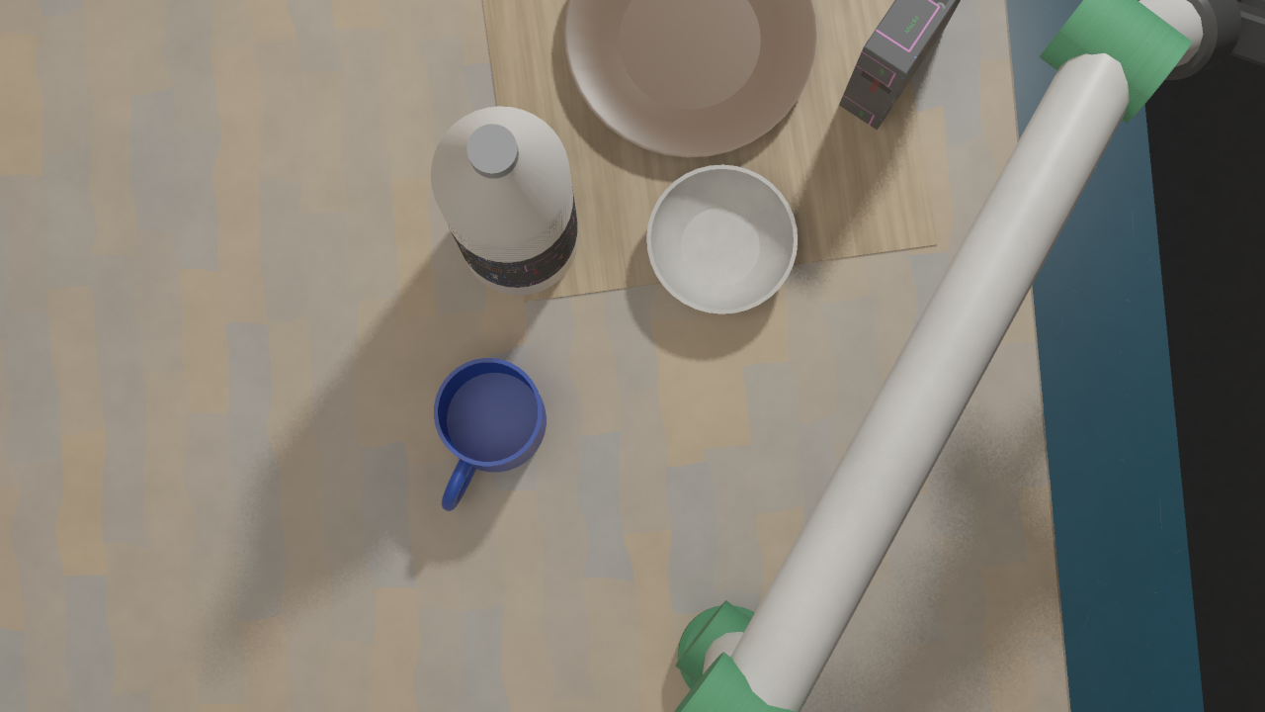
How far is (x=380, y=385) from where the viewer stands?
1548 mm

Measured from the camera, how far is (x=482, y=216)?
4.272 feet

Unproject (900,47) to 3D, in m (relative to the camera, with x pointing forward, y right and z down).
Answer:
(1.402, 0.179, -0.205)

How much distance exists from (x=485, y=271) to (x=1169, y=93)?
98.4cm

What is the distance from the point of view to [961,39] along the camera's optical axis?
5.176 ft

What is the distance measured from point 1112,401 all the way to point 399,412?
96.7 centimetres

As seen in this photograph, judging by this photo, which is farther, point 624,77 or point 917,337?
point 624,77

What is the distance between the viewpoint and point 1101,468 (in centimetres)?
222.5

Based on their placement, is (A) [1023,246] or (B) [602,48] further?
(B) [602,48]

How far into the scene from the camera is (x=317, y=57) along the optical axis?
5.170 feet

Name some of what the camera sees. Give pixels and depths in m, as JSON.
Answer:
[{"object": "bowl", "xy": [721, 239], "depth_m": 1.555}, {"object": "mug", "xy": [487, 420], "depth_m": 1.541}]

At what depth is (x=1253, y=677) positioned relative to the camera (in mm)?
2012

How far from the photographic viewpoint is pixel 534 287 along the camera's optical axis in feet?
5.006

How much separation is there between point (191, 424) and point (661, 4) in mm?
468

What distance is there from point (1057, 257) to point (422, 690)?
39.72 inches

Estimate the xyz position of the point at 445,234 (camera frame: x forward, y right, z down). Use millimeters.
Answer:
(1561, -139, -90)

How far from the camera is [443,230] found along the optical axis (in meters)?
1.561
